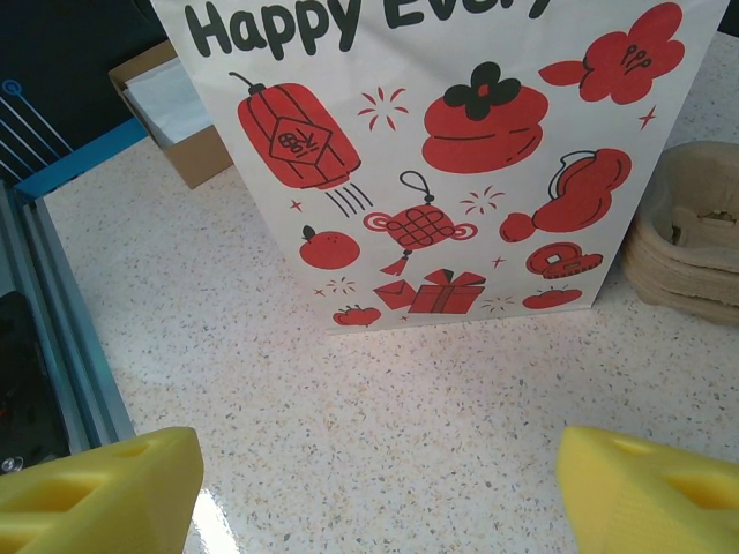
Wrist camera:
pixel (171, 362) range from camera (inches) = 15.1
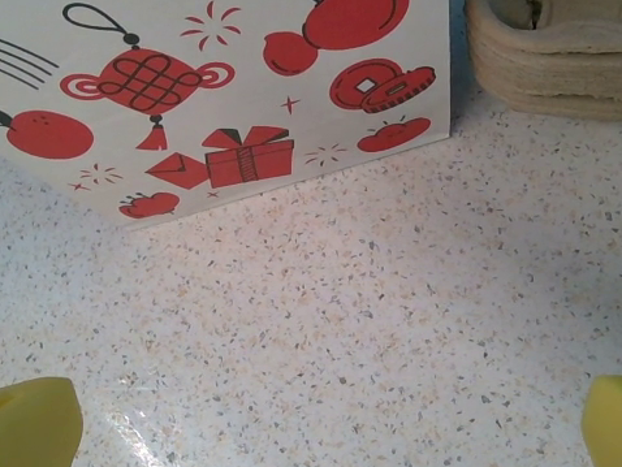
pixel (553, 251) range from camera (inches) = 10.2
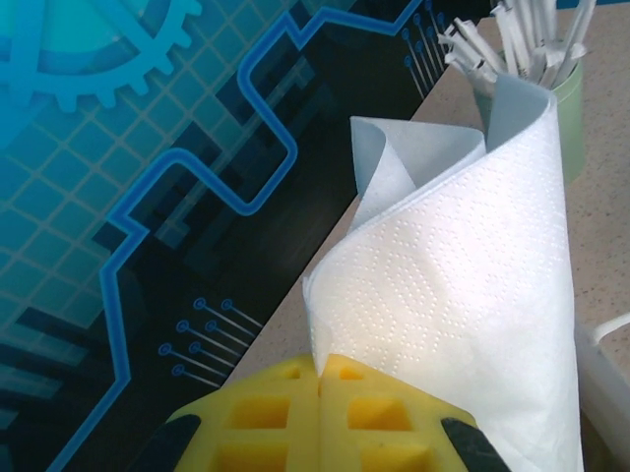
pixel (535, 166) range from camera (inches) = 3.5
